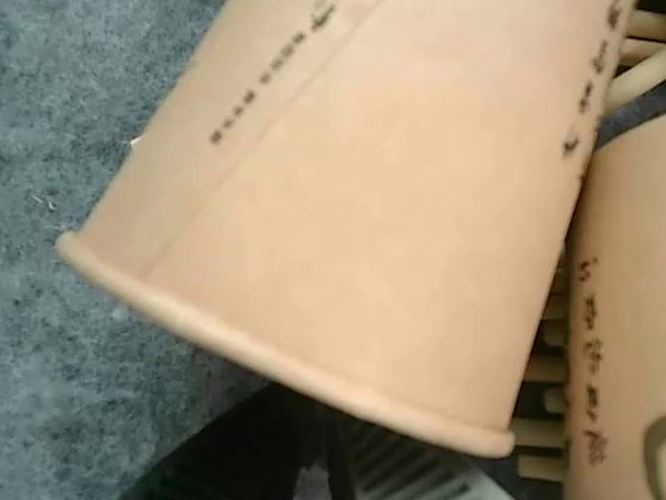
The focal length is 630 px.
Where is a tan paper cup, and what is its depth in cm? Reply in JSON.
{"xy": [340, 205], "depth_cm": 7.1}
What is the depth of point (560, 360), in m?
0.126
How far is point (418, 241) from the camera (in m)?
0.073
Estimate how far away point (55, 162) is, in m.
0.150
